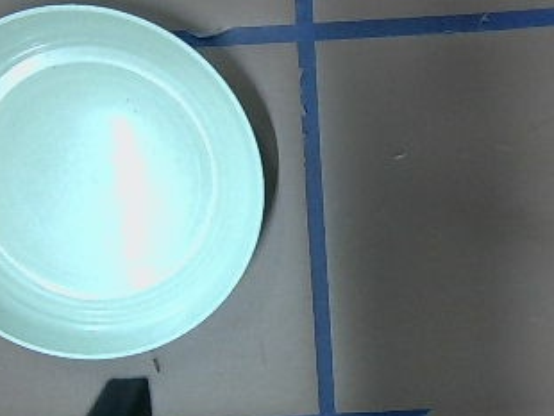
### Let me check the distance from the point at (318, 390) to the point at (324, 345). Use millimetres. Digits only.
29

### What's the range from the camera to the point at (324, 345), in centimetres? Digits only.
50.6

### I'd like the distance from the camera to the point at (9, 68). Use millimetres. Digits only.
468

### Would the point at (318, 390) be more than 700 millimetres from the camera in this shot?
No.

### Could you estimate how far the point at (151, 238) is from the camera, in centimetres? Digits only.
49.0

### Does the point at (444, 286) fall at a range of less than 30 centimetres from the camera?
No.

